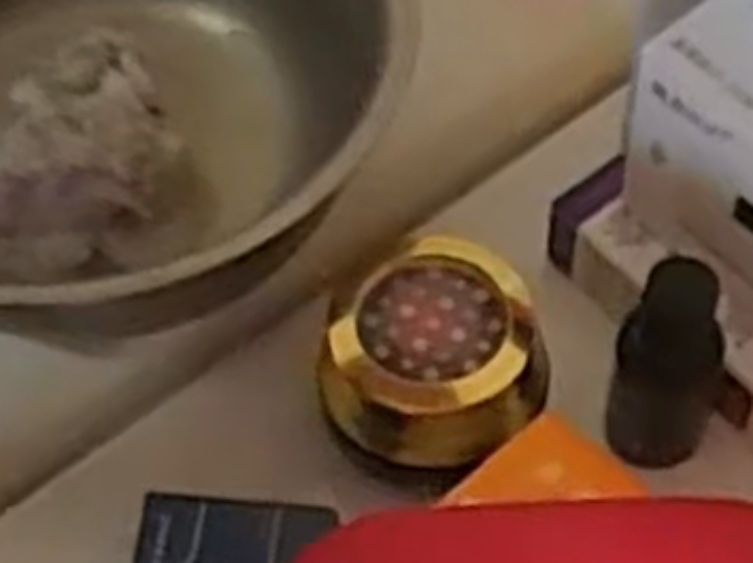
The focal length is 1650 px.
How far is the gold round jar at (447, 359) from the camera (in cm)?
47.8
